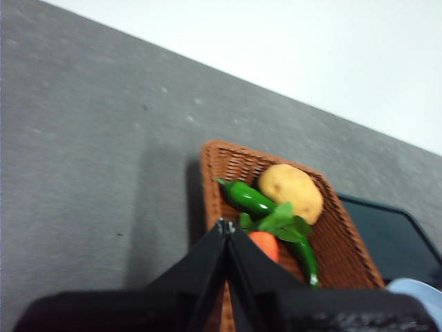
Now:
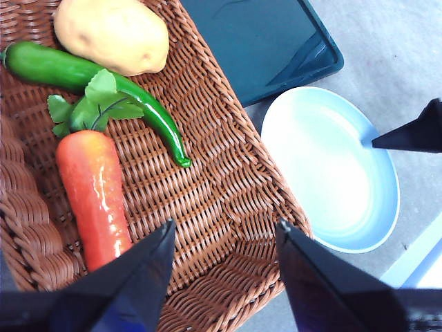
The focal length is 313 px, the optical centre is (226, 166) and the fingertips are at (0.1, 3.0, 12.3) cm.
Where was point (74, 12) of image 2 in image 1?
[278, 172]
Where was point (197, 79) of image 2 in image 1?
[338, 237]
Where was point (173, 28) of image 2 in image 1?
[325, 202]
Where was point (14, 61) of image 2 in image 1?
[232, 188]
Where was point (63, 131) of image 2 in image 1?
[249, 231]
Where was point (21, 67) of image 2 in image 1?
[234, 192]
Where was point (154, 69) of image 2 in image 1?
[308, 221]
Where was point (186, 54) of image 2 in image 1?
[332, 220]
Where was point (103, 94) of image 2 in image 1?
[284, 215]
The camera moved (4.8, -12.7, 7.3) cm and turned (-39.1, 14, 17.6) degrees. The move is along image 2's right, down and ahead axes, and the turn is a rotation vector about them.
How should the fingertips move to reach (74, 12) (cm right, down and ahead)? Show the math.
In image 1: (278, 172)
Lens distortion: small
With the camera's turn undone = (278, 172) rotated by (39.1, -14, -17.6) degrees = (161, -83)
Disparity in y = -83 - 12 = -95 px
Pixels from centre = -83 - 166 = -249 px
Depth = (focal length * move down - pixels from centre * move ahead) / disparity = (313 * (-12.7) - (-249) * 7.3) / (-95) = (-3975.1 - (-1817.7)) / (-95) = -2157.4 / (-95) = 22.7 cm
Right of the camera = (x - centre x) * depth / focal length = (74 - 226) * 22.7 / 313 = -11.0 cm
Down from the camera = (y - centre y) * depth / focal length = (12 - 166) * 22.7 / 313 = -11.2 cm
Offset = (right, down, depth) - fingertips = (-11.0, -11.2, 22.7) - (0.1, 3.0, 12.3) = (-11.1, -14.2, 10.4) cm
Between the fingers? no
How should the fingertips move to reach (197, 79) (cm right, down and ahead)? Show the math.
In image 1: (338, 237)
Lens distortion: small
With the camera's turn undone = (338, 237) rotated by (39.1, -14, -17.6) degrees = (245, -13)
Disparity in y = -13 - 79 = -92 px
Pixels from centre = -13 - 166 = -179 px
Depth = (focal length * move down - pixels from centre * move ahead) / disparity = (313 * (-12.7) - (-179) * 7.3) / (-92) = (-3975.1 - (-1306.7)) / (-92) = -2668.4 / (-92) = 29.0 cm
Right of the camera = (x - centre x) * depth / focal length = (197 - 226) * 29.0 / 313 = -2.7 cm
Down from the camera = (y - centre y) * depth / focal length = (79 - 166) * 29.0 / 313 = -8.1 cm
Offset = (right, down, depth) - fingertips = (-2.7, -8.1, 29.0) - (0.1, 3.0, 12.3) = (-2.8, -11.1, 16.7) cm
Between the fingers? no
